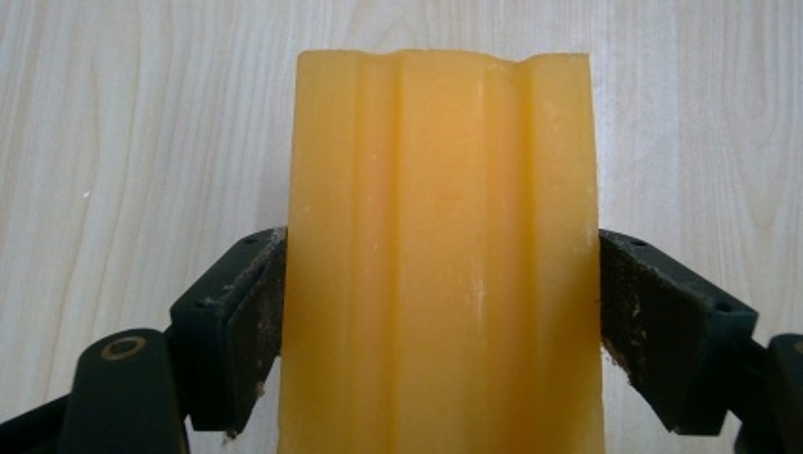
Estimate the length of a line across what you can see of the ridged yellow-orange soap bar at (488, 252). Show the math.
Physical size ≈ 6.1 cm
Edges: (288, 252), (597, 252)
Size in pixels = 597 - 288 = 309 px
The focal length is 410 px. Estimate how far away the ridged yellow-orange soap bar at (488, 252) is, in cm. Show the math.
Distance = focal length · physical size / size in pixels = 410 · 6.1 / 309 = 8.1 cm
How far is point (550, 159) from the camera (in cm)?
9.7
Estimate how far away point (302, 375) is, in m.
0.086
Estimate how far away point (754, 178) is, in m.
0.181
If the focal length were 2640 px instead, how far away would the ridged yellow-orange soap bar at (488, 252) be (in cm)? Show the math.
Distance = focal length · physical size / size in pixels = 2640 · 6.1 / 309 = 52.1 cm
